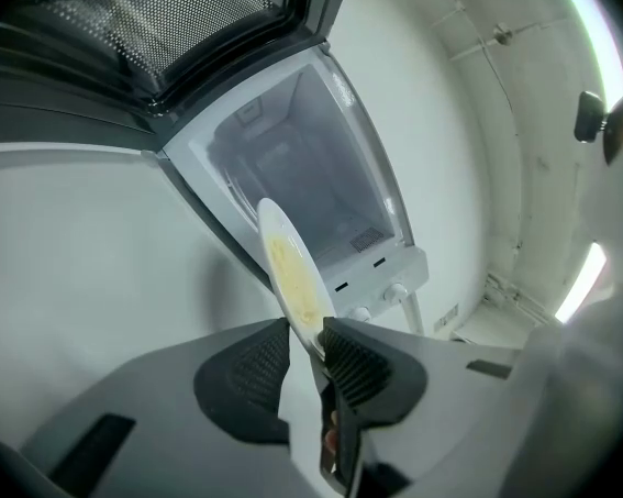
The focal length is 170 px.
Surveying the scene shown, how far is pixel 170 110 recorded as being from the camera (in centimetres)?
9.0

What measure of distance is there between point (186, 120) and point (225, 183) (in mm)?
102

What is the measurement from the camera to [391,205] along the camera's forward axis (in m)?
0.23

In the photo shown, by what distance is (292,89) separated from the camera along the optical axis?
0.19 m

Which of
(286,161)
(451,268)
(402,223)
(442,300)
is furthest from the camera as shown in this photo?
(442,300)

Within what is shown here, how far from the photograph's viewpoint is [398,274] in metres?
0.26

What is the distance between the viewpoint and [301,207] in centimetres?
46.2

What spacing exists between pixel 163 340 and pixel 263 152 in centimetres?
43.4

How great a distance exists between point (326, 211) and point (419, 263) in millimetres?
289

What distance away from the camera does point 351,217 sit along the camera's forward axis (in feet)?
1.25

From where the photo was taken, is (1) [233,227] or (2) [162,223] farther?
(1) [233,227]

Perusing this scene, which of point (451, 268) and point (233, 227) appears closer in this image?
point (233, 227)

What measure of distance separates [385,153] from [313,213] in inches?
11.72

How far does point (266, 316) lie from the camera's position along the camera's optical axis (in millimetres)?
206

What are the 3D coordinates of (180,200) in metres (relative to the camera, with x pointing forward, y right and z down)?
(0.161, -0.157, -0.057)

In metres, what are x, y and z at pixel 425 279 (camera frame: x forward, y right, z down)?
(0.284, 0.218, 0.060)

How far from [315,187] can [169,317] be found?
0.43 metres

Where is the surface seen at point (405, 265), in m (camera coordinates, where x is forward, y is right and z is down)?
(0.261, 0.159, 0.029)

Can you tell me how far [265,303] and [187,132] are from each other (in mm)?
241

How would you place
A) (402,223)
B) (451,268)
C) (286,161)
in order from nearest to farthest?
(402,223)
(286,161)
(451,268)

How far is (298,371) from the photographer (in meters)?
0.19

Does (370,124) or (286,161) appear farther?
(286,161)

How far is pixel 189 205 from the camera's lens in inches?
6.90
